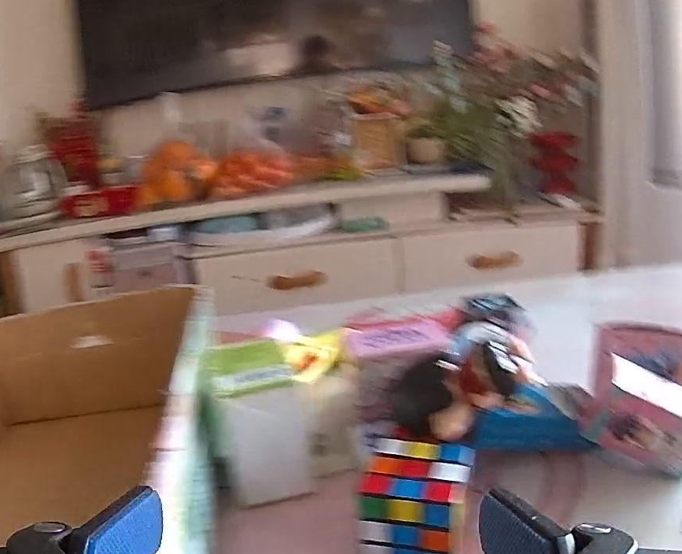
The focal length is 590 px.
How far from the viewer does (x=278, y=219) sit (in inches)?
61.03

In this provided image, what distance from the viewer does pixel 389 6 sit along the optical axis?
1.597 metres

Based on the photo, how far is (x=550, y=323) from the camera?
1.704 ft

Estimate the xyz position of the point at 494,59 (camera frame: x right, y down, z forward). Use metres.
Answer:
(0.459, -0.676, 1.664)

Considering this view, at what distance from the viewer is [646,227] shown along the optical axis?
176.1 centimetres

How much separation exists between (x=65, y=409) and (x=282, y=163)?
1.182m

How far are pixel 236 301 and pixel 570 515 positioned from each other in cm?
132.4

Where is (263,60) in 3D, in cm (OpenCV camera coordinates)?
(-21.8, -63.6, 161.6)

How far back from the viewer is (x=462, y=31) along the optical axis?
5.346 ft

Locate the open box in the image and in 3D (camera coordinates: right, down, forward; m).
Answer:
[42, 400], at (-0.234, 0.089, 0.410)

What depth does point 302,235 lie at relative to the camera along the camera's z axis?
5.038 feet

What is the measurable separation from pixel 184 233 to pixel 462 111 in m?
0.855

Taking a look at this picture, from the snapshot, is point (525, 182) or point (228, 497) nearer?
point (228, 497)

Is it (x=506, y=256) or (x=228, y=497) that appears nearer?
(x=228, y=497)

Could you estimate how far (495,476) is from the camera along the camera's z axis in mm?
322

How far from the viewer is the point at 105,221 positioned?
1441 millimetres

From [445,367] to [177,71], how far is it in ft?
4.997
